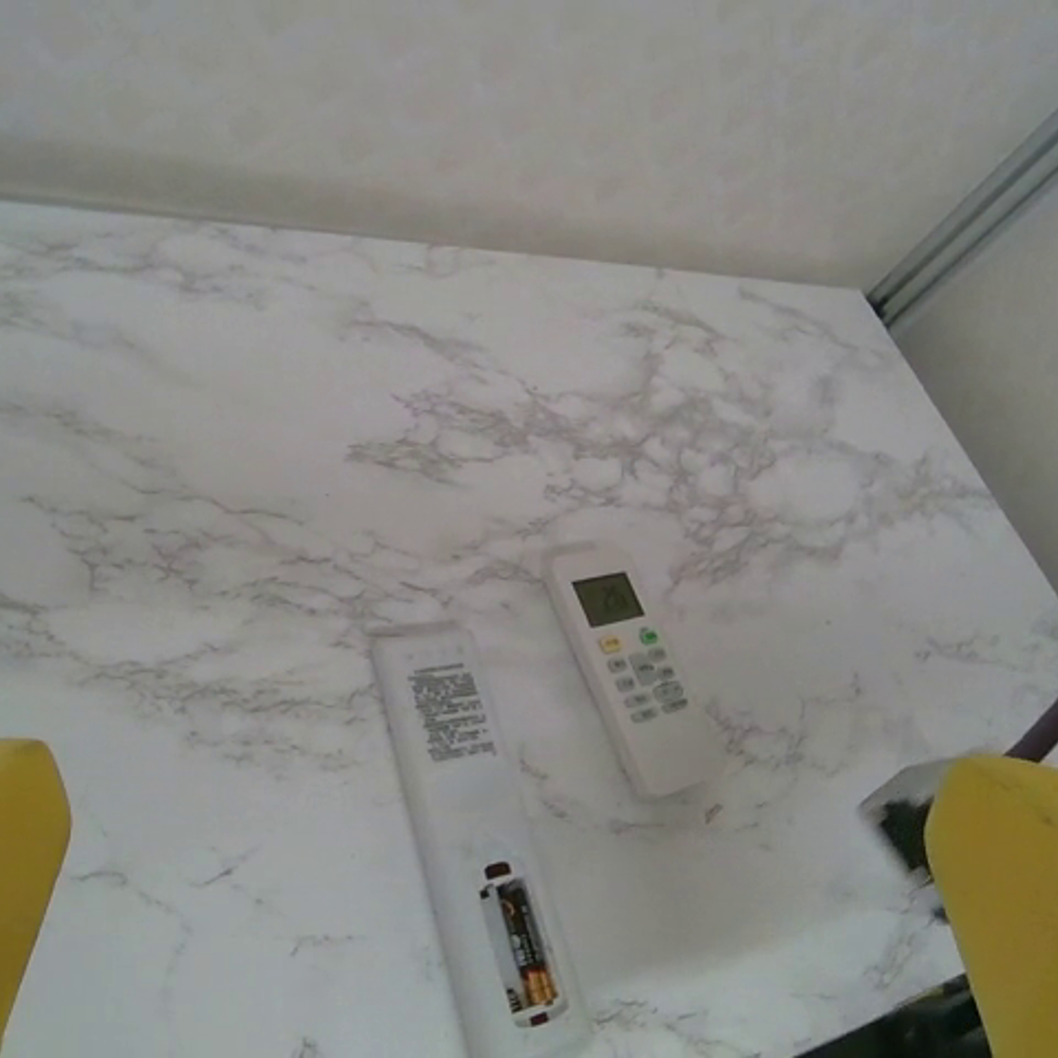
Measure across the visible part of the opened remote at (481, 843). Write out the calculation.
Physical size ≈ 4.8 cm
Edge pixels: (418, 859), (530, 831)
Size in the image = sqrt((530 - 418)^2 + (859 - 831)^2) = 115 px
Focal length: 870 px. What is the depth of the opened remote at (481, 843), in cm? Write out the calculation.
Depth = focal length * physical size / size in the image = 870 * 4.8 / 115 = 36.3 cm
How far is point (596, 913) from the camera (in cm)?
38.1
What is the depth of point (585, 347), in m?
0.59
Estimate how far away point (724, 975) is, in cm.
39.0
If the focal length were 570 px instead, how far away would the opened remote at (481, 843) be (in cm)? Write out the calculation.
Depth = focal length * physical size / size in the image = 570 * 4.8 / 115 = 23.8 cm
